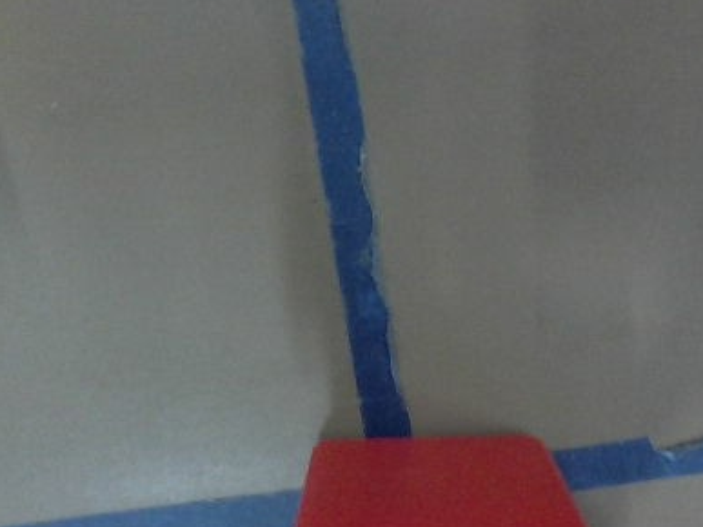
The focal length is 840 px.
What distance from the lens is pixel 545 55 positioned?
16.3 cm

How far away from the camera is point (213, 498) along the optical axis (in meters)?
0.183

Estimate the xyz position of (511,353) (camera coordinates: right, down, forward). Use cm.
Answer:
(3.3, 1.9, 17.3)

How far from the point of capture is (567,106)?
0.164 meters

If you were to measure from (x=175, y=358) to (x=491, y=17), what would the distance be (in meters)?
0.094

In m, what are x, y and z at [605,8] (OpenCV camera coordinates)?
(0.048, -0.048, 0.161)

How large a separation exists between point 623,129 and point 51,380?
0.128 metres

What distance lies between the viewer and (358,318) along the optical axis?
0.174m

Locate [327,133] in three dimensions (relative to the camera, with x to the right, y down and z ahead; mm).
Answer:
(-5, -26, 168)

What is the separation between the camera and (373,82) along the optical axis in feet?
0.544

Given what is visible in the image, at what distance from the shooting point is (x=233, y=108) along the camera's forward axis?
169mm

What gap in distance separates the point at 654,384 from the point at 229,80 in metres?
0.105

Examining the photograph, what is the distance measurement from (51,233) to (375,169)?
68 millimetres

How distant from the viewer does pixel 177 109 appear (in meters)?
0.169

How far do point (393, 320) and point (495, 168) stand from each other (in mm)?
37

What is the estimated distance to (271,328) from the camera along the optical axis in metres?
0.175

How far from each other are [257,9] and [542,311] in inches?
3.22

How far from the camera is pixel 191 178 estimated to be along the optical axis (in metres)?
0.172
